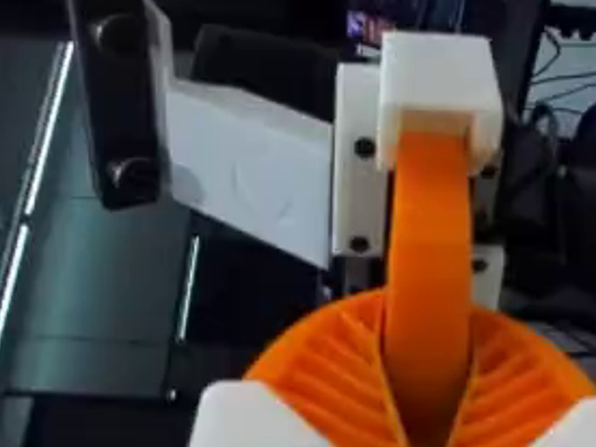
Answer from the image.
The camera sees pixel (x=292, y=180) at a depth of 0.318m.
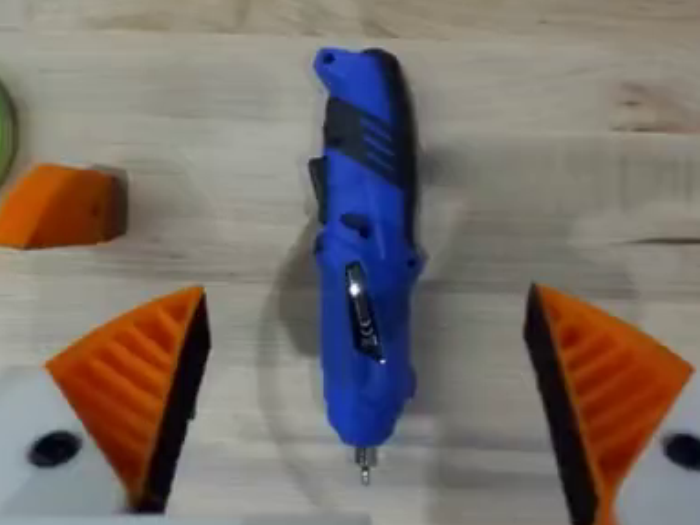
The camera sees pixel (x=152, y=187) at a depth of 0.376m.
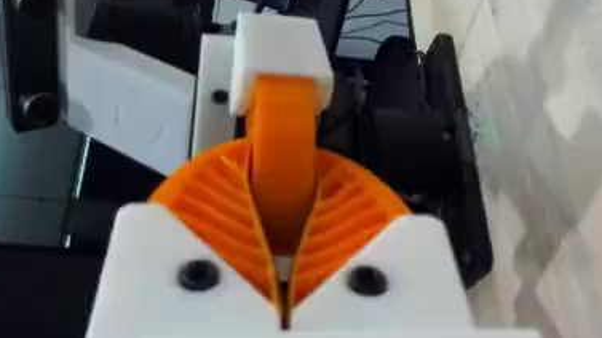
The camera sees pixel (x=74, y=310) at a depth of 1.656m.
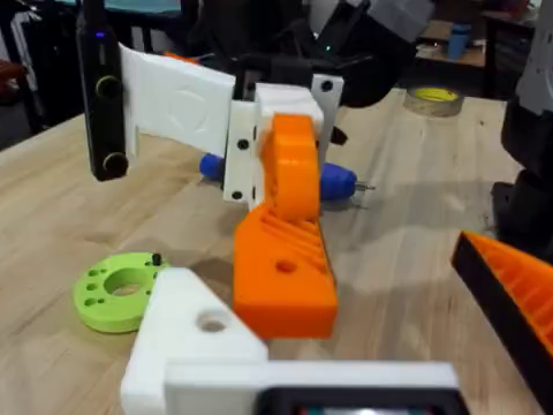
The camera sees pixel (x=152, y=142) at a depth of 0.675m.
